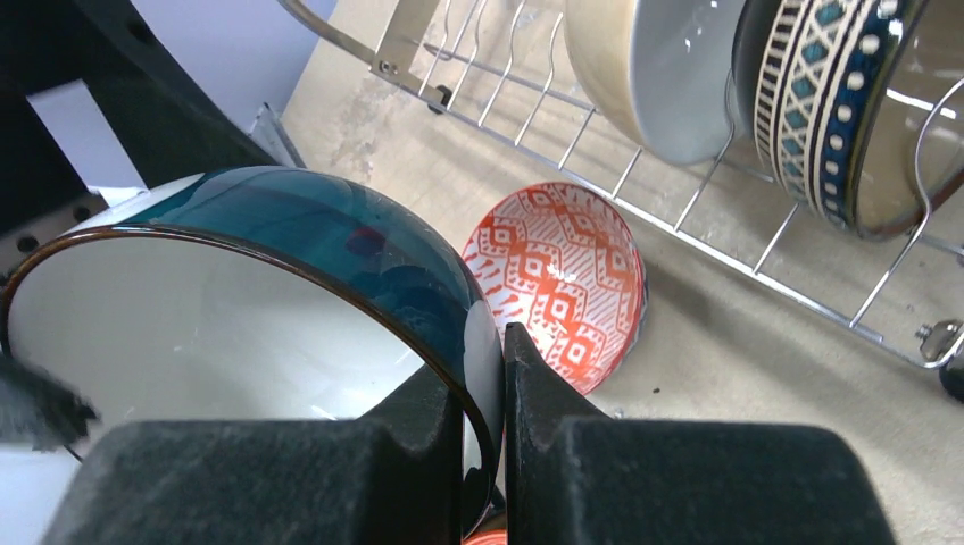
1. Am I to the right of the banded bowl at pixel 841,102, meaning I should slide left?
No
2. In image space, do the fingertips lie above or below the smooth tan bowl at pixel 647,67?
Below
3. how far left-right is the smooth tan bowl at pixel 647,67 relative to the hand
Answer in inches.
right: 2.1
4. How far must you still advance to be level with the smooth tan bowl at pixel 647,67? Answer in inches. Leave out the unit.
2.9
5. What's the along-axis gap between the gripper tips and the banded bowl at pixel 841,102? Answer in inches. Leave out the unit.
0.8
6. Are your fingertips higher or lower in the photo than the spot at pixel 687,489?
Higher
